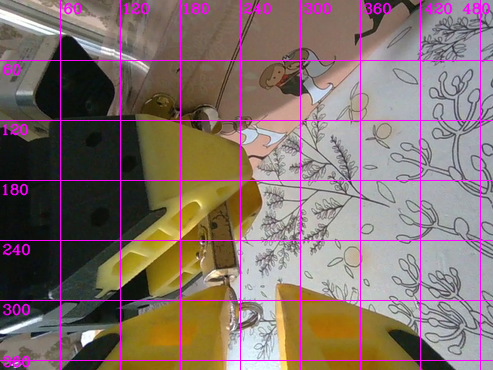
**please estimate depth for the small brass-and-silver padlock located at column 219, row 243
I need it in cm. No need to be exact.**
10 cm

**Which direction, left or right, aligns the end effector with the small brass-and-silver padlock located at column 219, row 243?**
left

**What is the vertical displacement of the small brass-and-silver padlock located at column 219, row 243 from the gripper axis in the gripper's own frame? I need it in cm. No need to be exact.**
1 cm up

